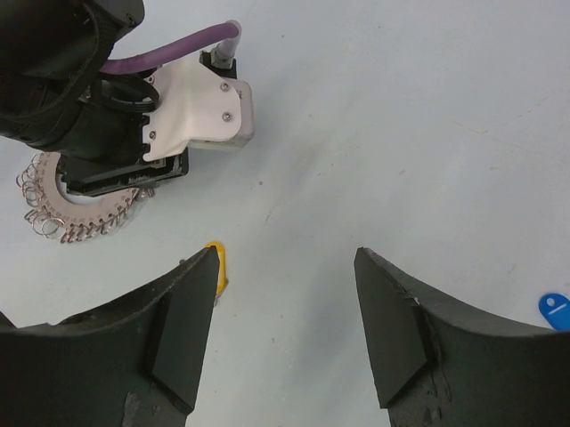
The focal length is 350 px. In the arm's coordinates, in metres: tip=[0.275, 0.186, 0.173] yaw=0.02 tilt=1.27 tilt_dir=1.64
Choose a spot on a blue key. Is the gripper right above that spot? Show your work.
Blue key: pixel (553, 304)
Spot straight below the gripper: (322, 304)
Gap right in the picture ≈ 0.177 m
Gap up in the picture ≈ -0.007 m
Picture right, in the arm's axes = (cos(yaw), sin(yaw)) = (cos(0.02), sin(0.02)) = (1.000, 0.020)
Picture up, in the arm's axes = (-sin(yaw), cos(yaw)) = (-0.020, 1.000)
Move = gap right * picture right + gap up * picture up = 0.177 * (1.000, 0.020) + (-0.007) * (-0.020, 1.000) = (0.177, -0.003) m
New position = tip + move = (0.275, 0.186) + (0.177, -0.003) = (0.452, 0.183) m
Length of the move = sqrt(0.177^2 + (-0.003)^2) = 0.177 m
Lined up (within 0.02 m)? 0.177 >= 0.02, so no
